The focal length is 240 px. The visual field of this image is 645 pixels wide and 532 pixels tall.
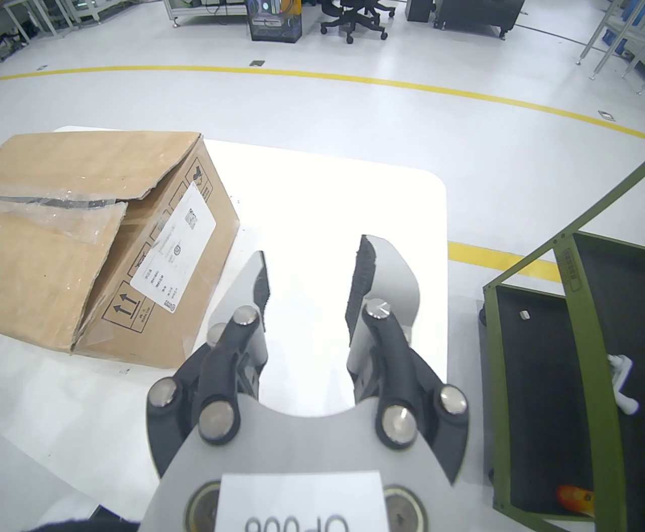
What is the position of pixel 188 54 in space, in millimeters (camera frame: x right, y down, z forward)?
(-1158, -1967, 2195)

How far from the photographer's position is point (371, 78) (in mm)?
1802

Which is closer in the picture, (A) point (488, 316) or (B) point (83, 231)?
(B) point (83, 231)

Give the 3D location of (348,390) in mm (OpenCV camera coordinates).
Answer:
(45, 155, 282)

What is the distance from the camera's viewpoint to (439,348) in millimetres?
298

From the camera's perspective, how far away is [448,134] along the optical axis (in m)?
1.445

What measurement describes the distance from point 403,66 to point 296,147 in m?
1.352

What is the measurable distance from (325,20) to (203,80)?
64.67 inches

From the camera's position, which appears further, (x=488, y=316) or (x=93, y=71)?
(x=93, y=71)

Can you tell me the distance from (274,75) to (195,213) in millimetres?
2142

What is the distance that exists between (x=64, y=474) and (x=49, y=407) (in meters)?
0.086

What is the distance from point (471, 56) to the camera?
6.485ft

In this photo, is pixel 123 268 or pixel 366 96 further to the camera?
pixel 366 96

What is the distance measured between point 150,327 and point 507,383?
0.915 metres

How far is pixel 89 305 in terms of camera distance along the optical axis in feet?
0.575

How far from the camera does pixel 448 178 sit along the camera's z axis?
126.6 cm

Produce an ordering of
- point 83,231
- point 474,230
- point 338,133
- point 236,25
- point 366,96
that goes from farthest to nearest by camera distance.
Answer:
point 236,25 > point 366,96 > point 338,133 > point 474,230 > point 83,231

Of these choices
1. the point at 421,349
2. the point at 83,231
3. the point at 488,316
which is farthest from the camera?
the point at 488,316

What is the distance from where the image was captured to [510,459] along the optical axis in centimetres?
57.5

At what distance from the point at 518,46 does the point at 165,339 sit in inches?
145.53

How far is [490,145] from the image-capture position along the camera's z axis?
1.388 meters

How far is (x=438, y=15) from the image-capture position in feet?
7.096

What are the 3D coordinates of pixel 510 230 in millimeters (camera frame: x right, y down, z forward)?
(960, -136, 1090)
